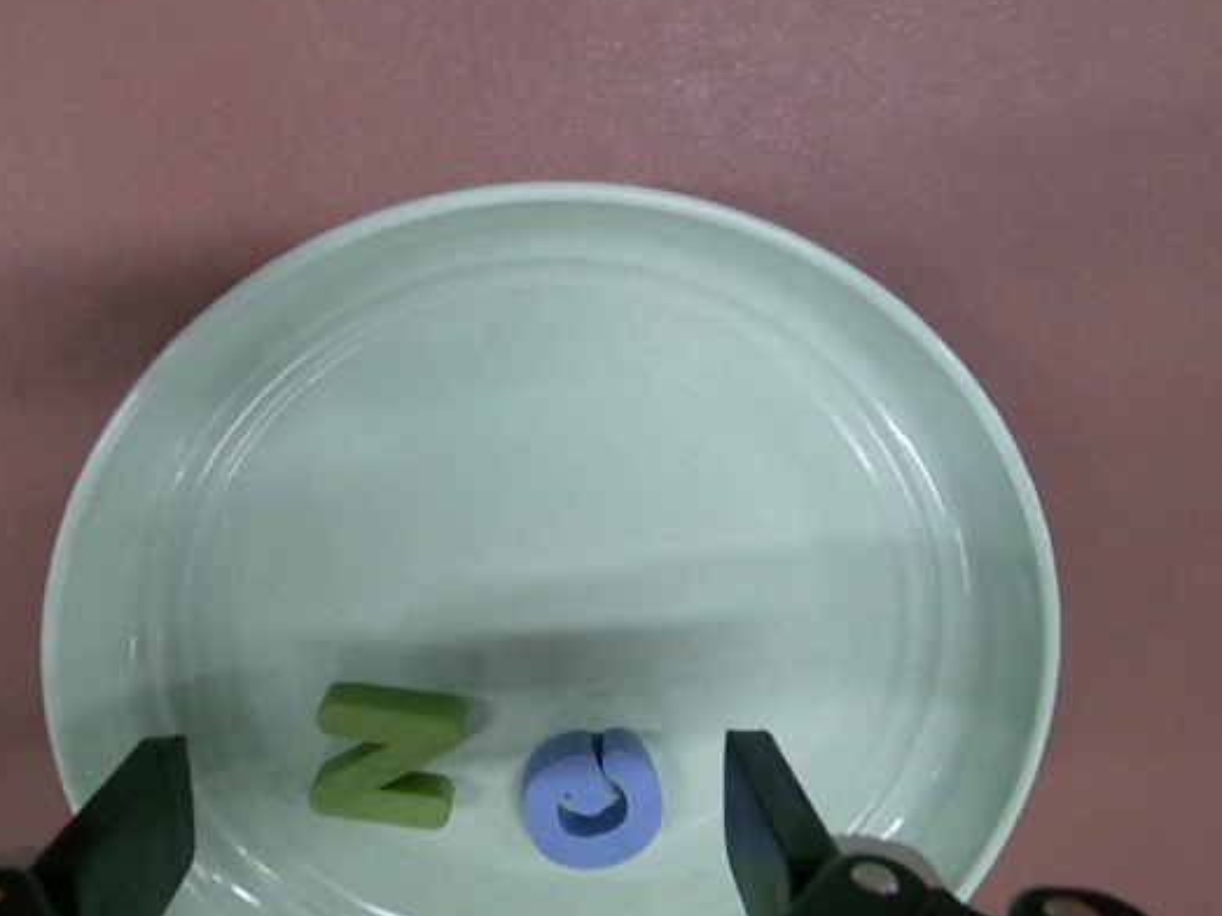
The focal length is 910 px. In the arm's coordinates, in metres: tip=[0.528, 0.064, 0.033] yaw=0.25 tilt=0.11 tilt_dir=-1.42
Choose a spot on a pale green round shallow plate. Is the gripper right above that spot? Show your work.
Pale green round shallow plate: at (561, 456)
Where the gripper would land: (467, 658)
Gap right in the image ≈ 0.020 m
Gap up in the image ≈ 0.046 m
Image right, in the arm's axes = (cos(yaw), sin(yaw)) = (cos(0.25), sin(0.25)) = (0.969, 0.247)
Image up, in the arm's axes = (-sin(yaw), cos(yaw)) = (-0.247, 0.969)
Move = gap right × image right + gap up × image up = 0.020 × (0.969, 0.247) + 0.046 × (-0.247, 0.969) = (0.008, 0.050) m
Target = tip + move = (0.528, 0.064) + (0.008, 0.050) = (0.536, 0.114) m
Length of the move = √(0.008² + 0.050²) = 0.051 m
Lined up (within 0.02 m)? 0.051 ≥ 0.02, so no
